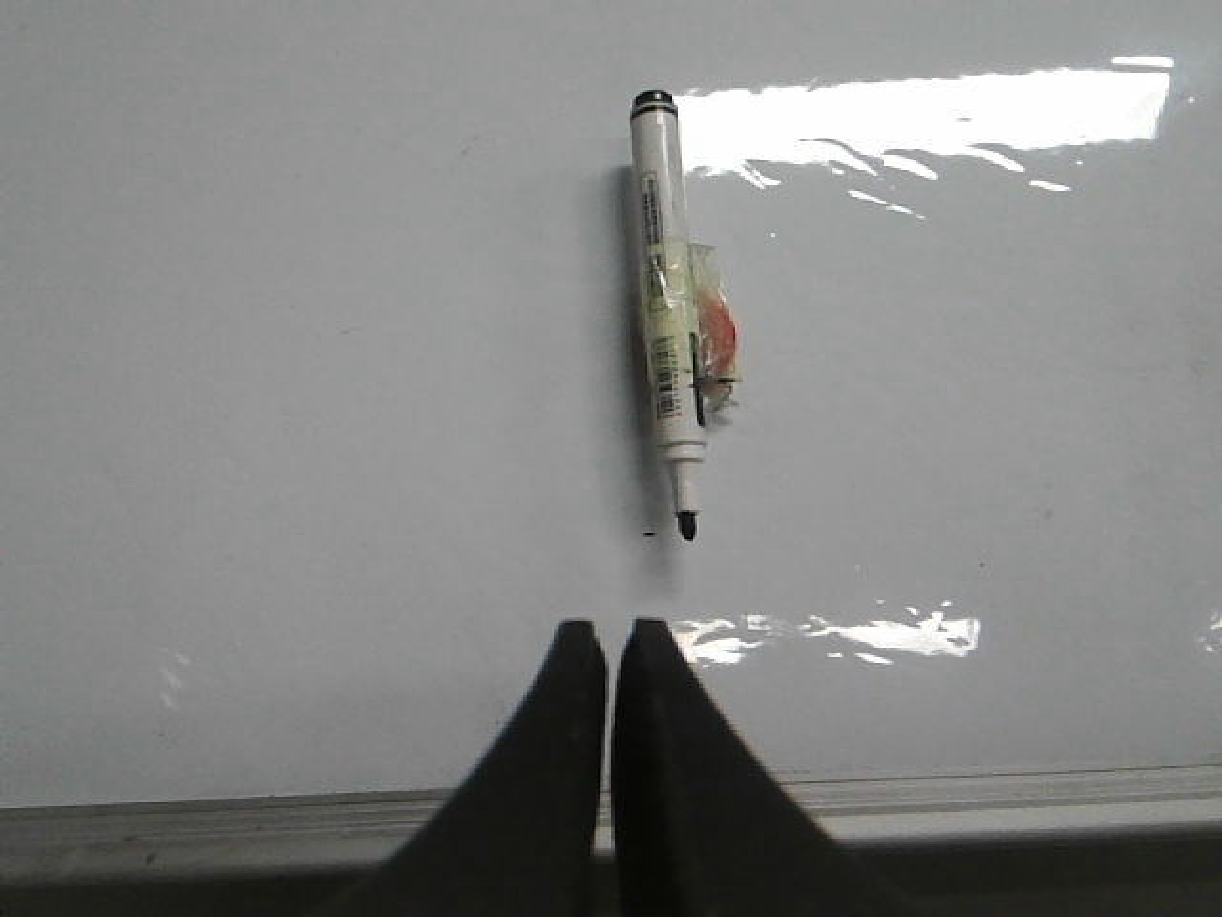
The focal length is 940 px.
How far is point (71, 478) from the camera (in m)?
0.27
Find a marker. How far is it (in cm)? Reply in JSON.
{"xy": [669, 291], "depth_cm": 26.0}
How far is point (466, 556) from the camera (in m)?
0.27
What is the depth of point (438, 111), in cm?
30.2
